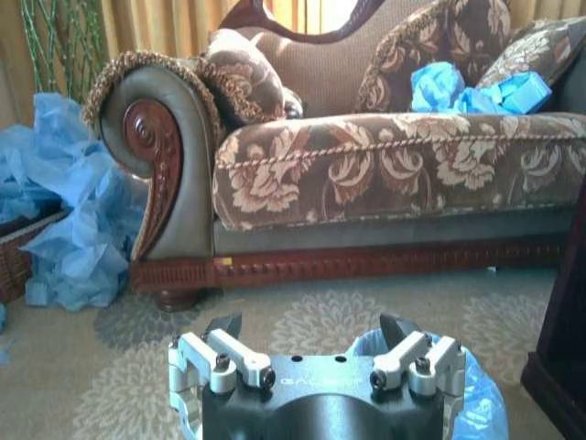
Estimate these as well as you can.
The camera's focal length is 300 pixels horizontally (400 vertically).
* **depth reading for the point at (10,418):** 715 millimeters
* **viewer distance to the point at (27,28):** 1646 millimeters
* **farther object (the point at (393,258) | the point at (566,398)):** the point at (393,258)
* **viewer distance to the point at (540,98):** 1037 millimeters
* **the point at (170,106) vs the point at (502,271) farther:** the point at (502,271)
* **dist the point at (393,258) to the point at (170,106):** 785 millimeters
